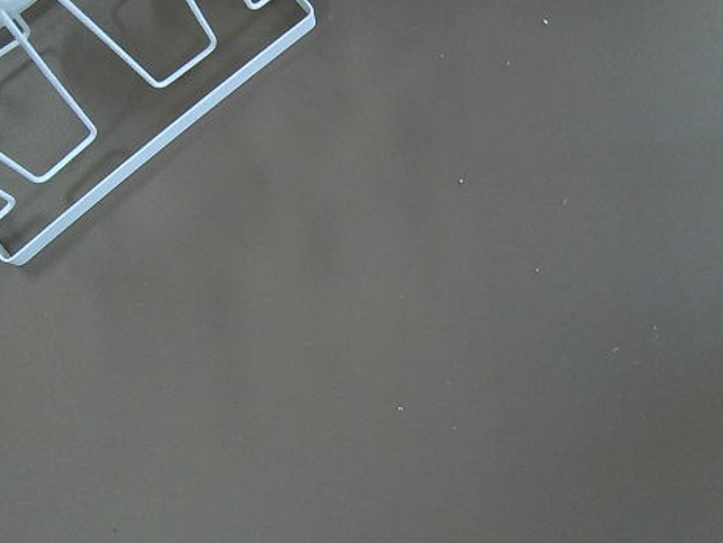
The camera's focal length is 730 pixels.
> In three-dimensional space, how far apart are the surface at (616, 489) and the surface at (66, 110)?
Approx. 15 inches.
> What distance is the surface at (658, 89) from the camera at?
Approx. 16 inches.
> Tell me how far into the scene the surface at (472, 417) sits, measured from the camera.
Approx. 16 inches.
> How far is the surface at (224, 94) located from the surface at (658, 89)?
Approx. 10 inches.
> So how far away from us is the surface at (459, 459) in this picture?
Approx. 15 inches.
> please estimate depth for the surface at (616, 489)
Approx. 15 inches.
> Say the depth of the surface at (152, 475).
Approx. 16 inches.
